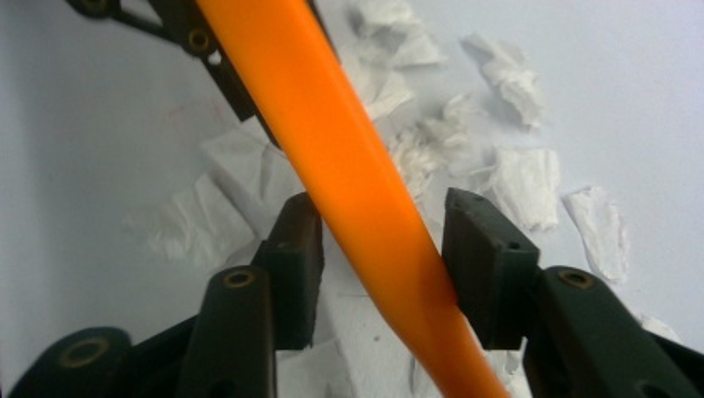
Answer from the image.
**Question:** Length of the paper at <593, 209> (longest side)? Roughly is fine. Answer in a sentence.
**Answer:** In real life, the paper at <593, 209> is about 0.06 m long.

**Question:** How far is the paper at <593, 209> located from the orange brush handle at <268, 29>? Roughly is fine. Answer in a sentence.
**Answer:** The straight-line distance between the paper at <593, 209> and the orange brush handle at <268, 29> is 0.22 m.

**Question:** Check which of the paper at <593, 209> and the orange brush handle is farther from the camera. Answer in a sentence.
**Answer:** For the paper at <593, 209> versus the orange brush handle, the deeper object is the paper.

